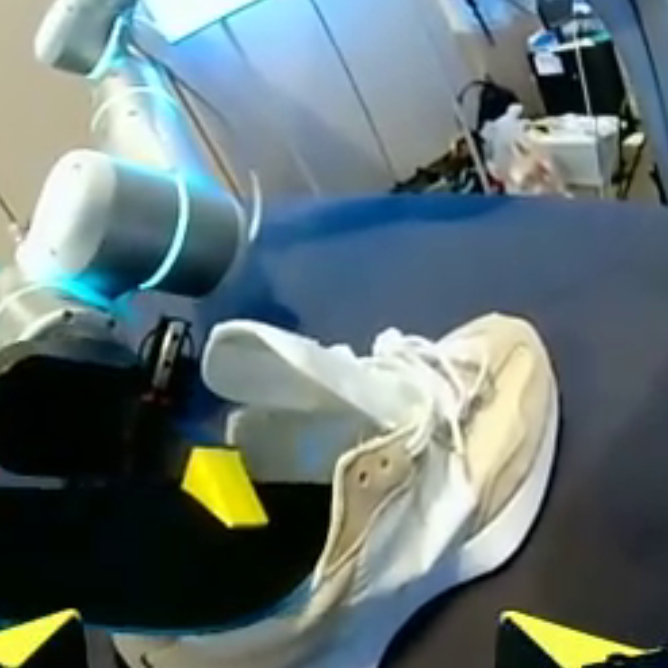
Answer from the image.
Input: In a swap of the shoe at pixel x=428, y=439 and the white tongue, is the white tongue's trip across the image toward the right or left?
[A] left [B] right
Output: B
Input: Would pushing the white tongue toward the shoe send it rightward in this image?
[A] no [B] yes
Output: B
